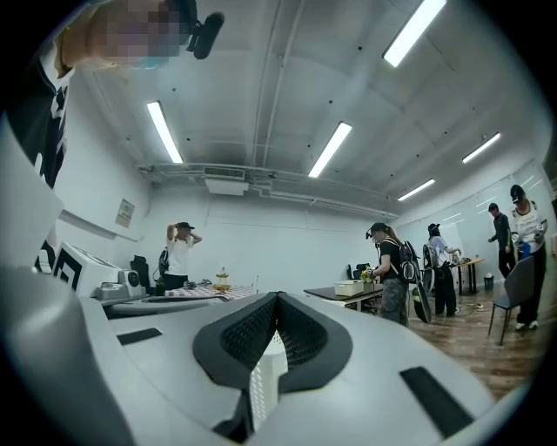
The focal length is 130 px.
is the surface at (295, 190) behind the surface at (193, 154) depth-wise
(yes/no)
Yes
From where this photo was taken, how far away is the surface at (394, 208)?
4.07m
Find the distance between the surface at (310, 286) and the camera.
3.00m
is the surface at (169, 207) closer than 6m to the camera
(yes/no)
Yes
How far into the scene is the surface at (249, 206), counting from the camera?
3.19m
Where along the depth axis is the surface at (164, 189), counting from the camera?
2.78m
